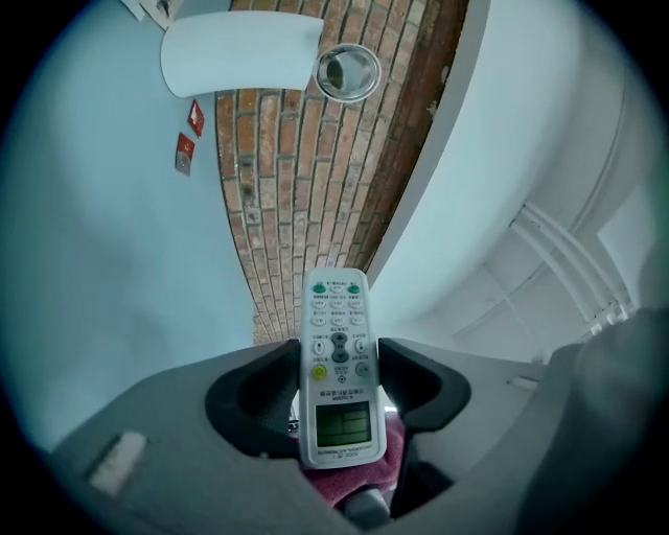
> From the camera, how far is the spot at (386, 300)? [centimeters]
Approximately 115.4 cm.
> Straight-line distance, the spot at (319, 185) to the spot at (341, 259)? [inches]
Approximately 16.7 in.
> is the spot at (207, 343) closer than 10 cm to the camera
No.
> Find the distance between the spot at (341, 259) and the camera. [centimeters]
Approximately 84.1 cm.
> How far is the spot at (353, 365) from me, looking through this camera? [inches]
Approximately 3.1 in.
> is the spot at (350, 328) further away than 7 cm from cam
Yes.
